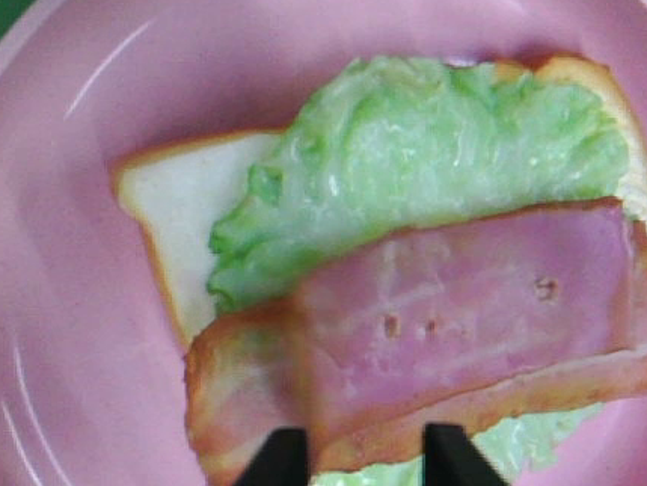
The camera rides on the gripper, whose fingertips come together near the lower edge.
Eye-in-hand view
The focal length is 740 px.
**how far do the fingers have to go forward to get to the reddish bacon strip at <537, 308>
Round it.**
Still 7cm.

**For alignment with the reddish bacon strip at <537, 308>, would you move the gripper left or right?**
Right!

